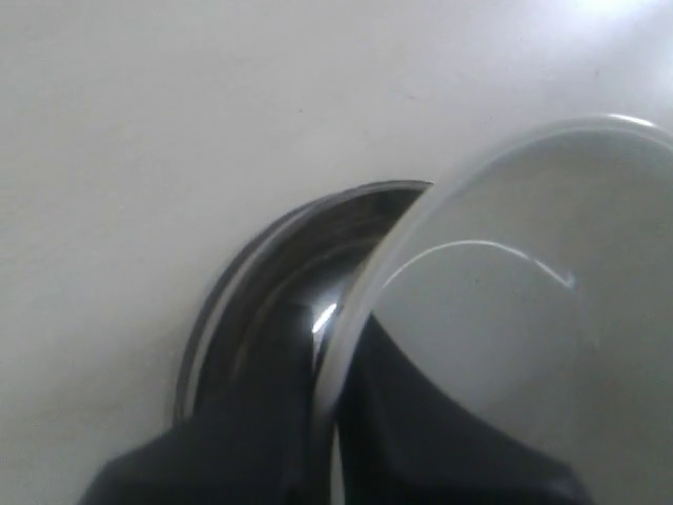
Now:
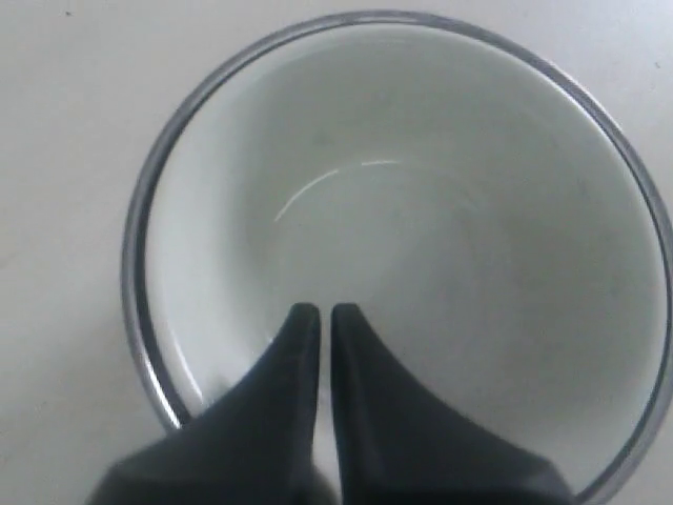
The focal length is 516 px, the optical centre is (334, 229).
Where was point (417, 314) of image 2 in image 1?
hidden
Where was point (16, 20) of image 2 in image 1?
out of view
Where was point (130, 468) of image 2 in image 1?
on the gripper
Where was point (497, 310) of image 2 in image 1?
hidden
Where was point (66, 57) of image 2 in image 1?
[44, 28]
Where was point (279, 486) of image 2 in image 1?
on the gripper
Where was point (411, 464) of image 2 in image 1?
on the gripper
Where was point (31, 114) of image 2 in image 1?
out of view
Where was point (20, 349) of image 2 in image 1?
out of view
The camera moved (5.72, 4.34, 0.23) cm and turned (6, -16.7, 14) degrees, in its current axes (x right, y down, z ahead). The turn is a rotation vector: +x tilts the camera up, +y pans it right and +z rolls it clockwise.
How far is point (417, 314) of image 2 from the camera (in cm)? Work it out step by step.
Match in image 1: hidden, so can't triangulate
Estimated depth ≈ 19.9 cm
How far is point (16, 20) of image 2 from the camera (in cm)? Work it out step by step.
Match in image 1: out of view, so can't triangulate
Estimated depth ≈ 23.6 cm
